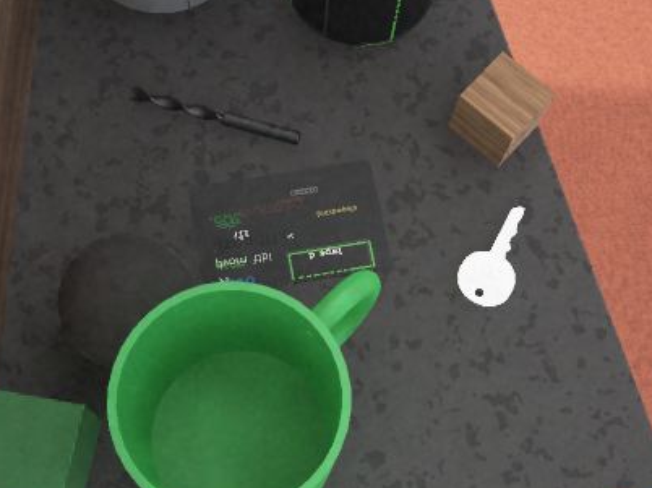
Need depth of the key at column 490, row 269 from the camera.
(A) 15 cm (B) 75 cm (C) 44 cm (D) 26 cm
C

Pick the nearer of the ball at column 117, row 291 and the point at column 586, row 31.
(A) the point at column 586, row 31 (B) the ball at column 117, row 291
B

Q: distance between the point at column 166, row 260 and the key at column 490, row 269?
(A) 15 cm (B) 27 cm
A

depth of the point at column 2, row 276
(A) 63 cm (B) 42 cm (C) 94 cm (D) 28 cm
B

How far is the block at column 30, row 451 from me, looking through this camera?
(A) 37 cm (B) 23 cm
A

